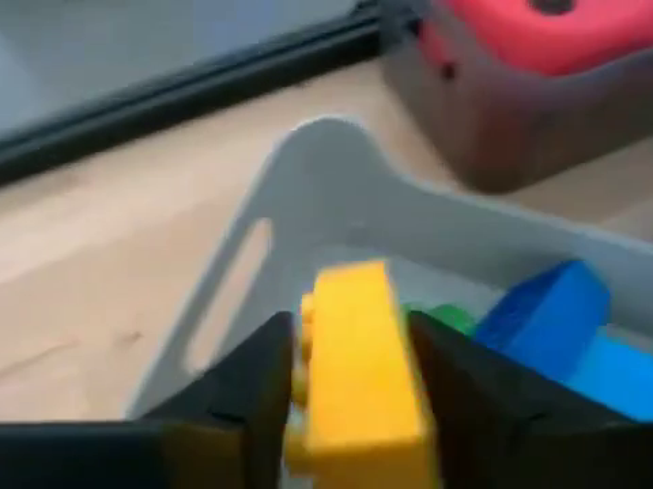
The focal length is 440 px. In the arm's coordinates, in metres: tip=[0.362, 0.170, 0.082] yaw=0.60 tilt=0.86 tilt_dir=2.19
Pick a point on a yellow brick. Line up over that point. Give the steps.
Yellow brick: at (359, 367)
Where the gripper would land: (346, 325)
Offset right in the picture: about 0.001 m
Offset up in the picture: about -0.016 m
Picture right, in the arm's axes = (cos(yaw), sin(yaw)) = (cos(0.60), sin(0.60)) = (0.825, 0.565)
Picture up, in the arm's axes = (-sin(yaw), cos(yaw)) = (-0.565, 0.825)
Move = offset right * picture right + offset up * picture up = 0.001 * (0.825, 0.565) + (-0.016) * (-0.565, 0.825) = (0.010, -0.013) m
New position = tip + move = (0.362, 0.170) + (0.010, -0.013) = (0.372, 0.157) m
Distance to move = sqrt(0.010^2 + (-0.013)^2) = 0.016 m
Lined up already (within 0.02 m)? 0.016 < 0.02, so yes
